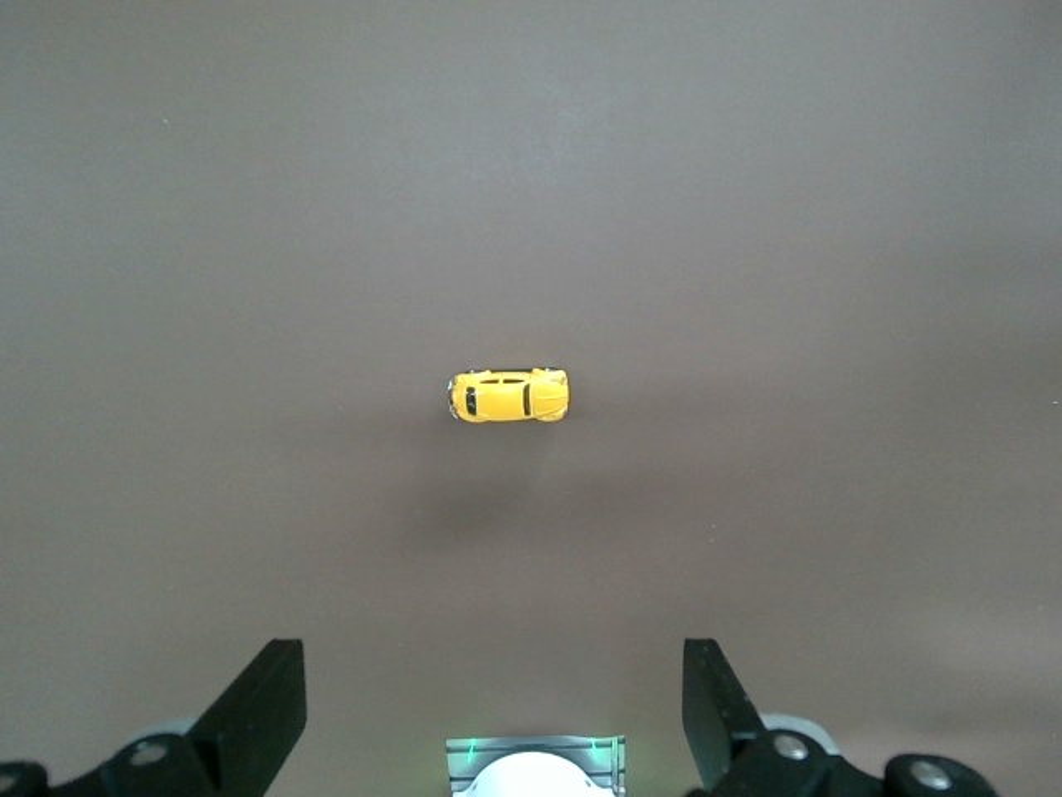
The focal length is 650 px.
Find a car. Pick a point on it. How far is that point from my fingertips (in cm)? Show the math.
Where the fingertips would meet: at (495, 649), depth ≈ 16.4 cm
Car: at (508, 396), depth ≈ 57.2 cm
Ahead = object depth − fingertip depth = 57.2 − 16.4 = 40.8 cm
Right of the fingertips ≈ -1.4 cm
Down from the fingertips ≈ -7.1 cm
Distance = √(ahead² + right² + down²) = √(40.8² + (-1.4)² + (-7.1)²) = 41.4 cm
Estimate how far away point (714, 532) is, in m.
0.64
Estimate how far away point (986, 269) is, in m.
0.57
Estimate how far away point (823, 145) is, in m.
0.55
